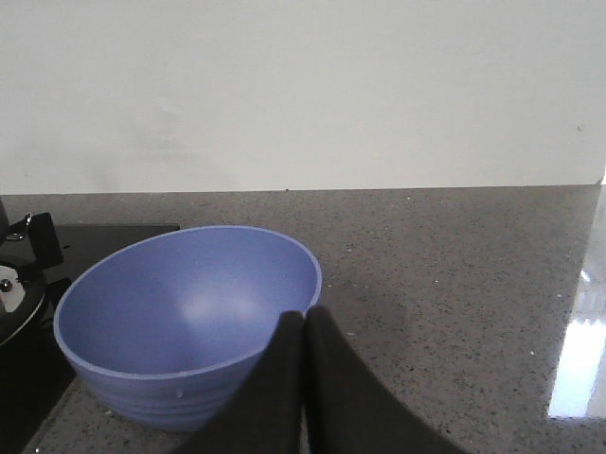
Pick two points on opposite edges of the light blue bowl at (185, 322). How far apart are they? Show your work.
Physical size ≈ 14.5 cm
Opposite edges: (99, 398), (254, 227)
Size in pixels = √((254 − 99)² + (398 − 227)²) = 231 px
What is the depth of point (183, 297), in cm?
33.3
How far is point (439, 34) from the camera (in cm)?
49.6
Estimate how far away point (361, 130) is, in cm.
55.1
